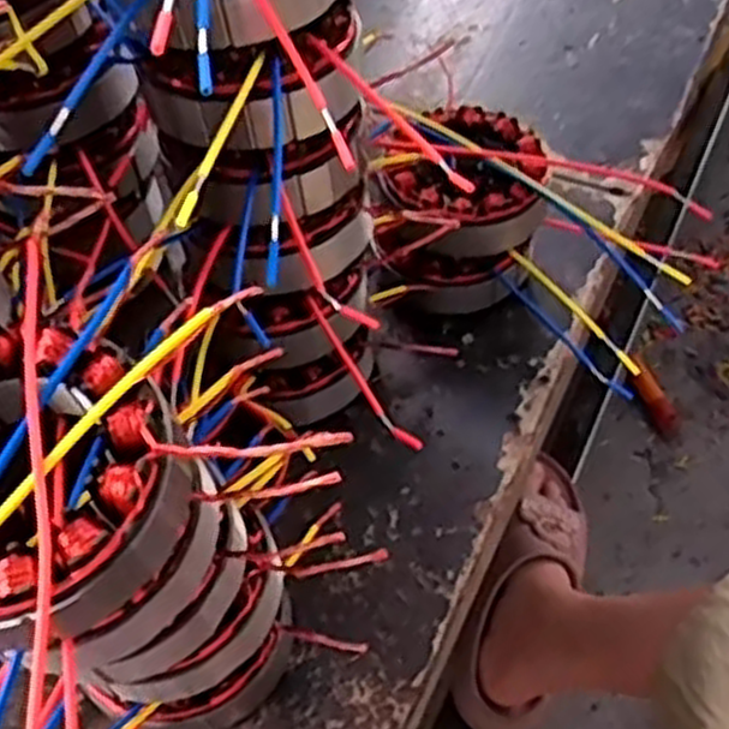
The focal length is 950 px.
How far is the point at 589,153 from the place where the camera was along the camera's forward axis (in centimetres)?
59.8

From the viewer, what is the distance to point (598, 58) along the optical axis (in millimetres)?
668

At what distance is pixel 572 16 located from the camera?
704mm

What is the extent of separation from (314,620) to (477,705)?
38.6 centimetres

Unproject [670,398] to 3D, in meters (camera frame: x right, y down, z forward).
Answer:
(0.370, 0.042, 1.120)

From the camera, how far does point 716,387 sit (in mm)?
1132

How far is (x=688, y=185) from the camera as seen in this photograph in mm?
1138

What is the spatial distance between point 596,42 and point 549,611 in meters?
0.43

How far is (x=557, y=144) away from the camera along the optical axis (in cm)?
61.0

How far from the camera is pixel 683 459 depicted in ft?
3.51

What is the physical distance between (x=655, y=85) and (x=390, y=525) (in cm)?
37.0

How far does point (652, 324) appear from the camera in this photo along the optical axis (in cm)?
117.9

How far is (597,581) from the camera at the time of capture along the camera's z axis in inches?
39.93

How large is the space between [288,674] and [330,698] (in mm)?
21

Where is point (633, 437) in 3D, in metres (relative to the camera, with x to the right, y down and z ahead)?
(0.317, 0.087, 1.092)

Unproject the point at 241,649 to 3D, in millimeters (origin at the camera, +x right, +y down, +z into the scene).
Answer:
(-46, 110, 361)
